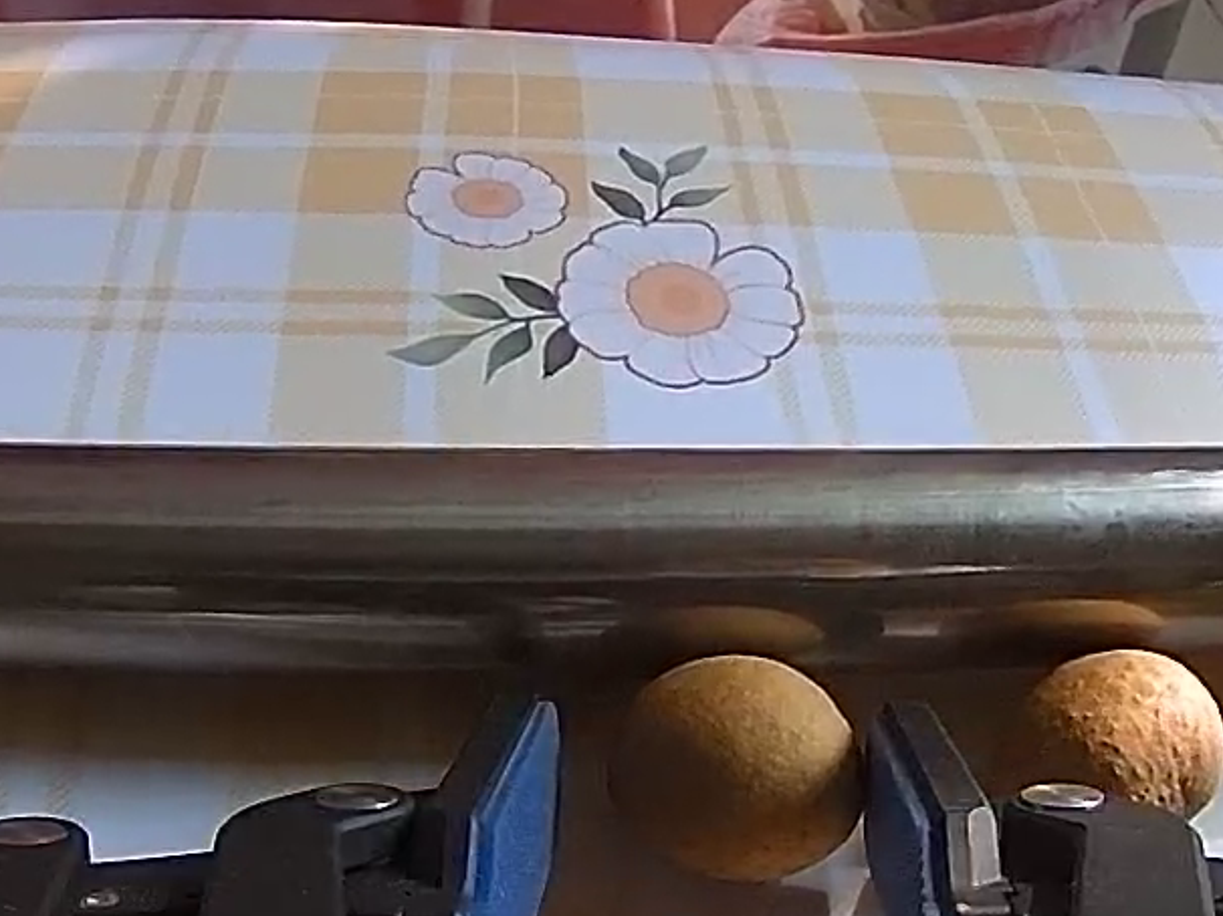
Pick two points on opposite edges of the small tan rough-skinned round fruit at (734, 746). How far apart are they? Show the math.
Physical size ~ 2.5 cm
Endpoints: (734, 654), (734, 880)
Size in pixels = 880 - 654 = 226 px
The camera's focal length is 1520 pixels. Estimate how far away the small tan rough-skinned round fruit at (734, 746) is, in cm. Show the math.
Distance = focal length * physical size / size in pixels = 1520 * 2.5 / 226 = 16.8 cm
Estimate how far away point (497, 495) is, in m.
0.170
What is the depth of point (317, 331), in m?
0.225
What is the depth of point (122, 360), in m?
0.215
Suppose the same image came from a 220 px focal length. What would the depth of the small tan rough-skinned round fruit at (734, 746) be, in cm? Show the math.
Distance = focal length * physical size / size in pixels = 220 * 2.5 / 226 = 2.4 cm
